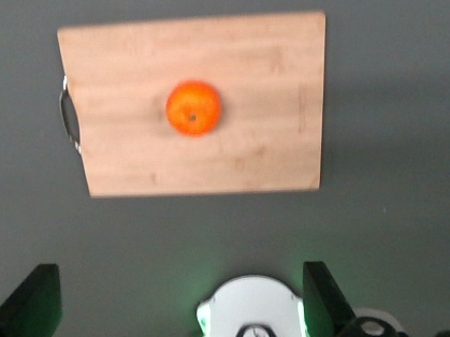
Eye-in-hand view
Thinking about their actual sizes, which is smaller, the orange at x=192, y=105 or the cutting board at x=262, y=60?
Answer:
The orange.
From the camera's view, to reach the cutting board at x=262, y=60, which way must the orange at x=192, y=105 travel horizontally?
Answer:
Right.
